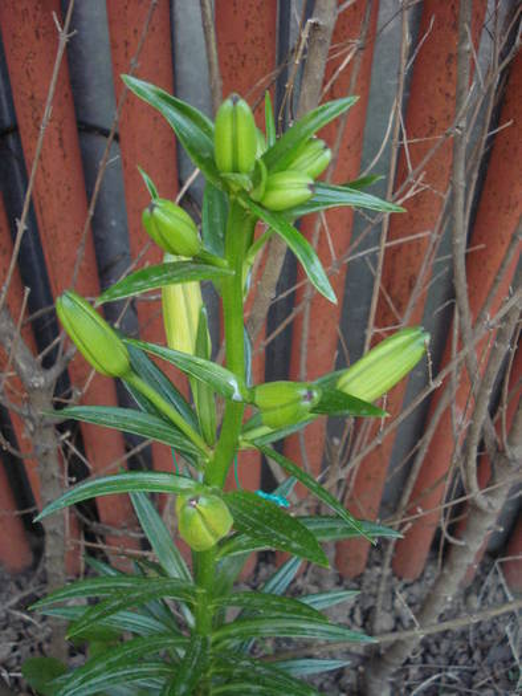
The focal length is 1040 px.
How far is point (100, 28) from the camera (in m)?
0.89
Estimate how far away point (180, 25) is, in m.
0.89
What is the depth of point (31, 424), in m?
0.89
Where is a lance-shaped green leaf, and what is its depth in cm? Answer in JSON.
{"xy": [315, 528], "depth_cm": 69.3}
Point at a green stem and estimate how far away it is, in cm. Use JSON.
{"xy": [233, 410], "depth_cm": 58.4}
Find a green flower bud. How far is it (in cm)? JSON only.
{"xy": [182, 313], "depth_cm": 61.4}
